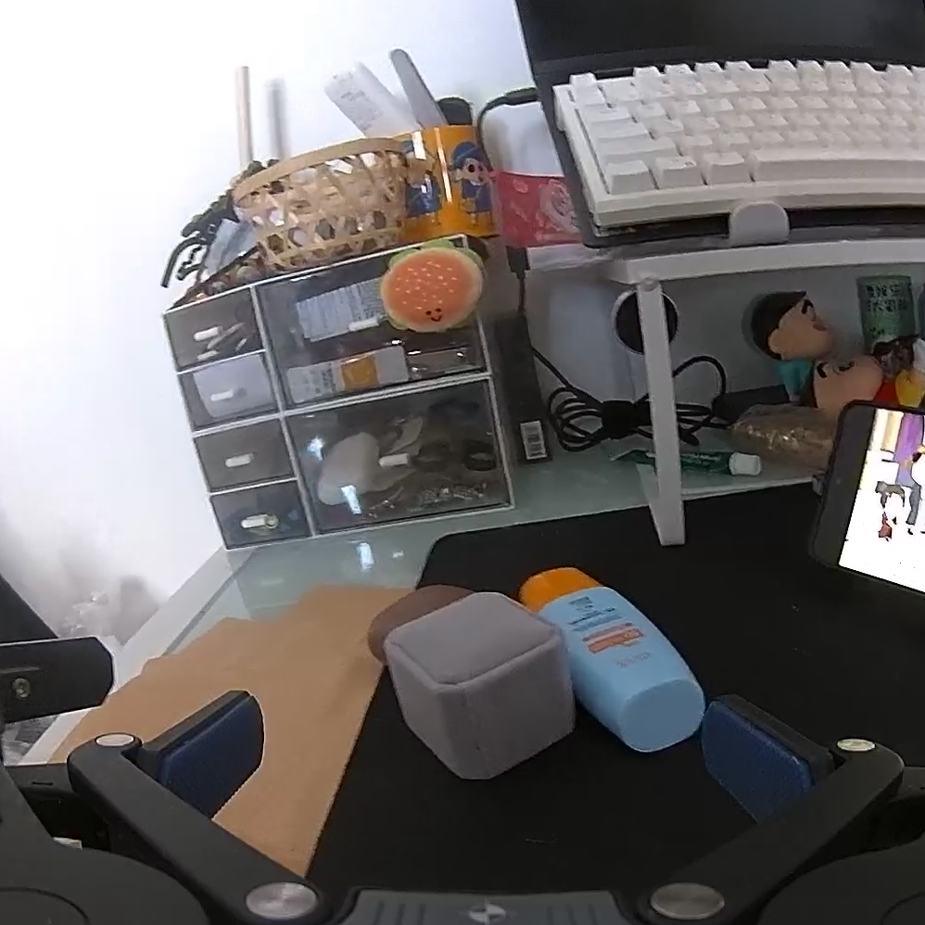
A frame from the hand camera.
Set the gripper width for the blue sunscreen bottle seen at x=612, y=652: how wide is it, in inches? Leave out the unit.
1.5

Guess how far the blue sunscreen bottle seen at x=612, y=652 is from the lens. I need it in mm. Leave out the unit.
235

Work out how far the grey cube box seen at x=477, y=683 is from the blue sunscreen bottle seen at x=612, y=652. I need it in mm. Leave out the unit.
55

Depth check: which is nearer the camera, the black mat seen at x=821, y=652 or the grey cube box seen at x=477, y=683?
grey cube box

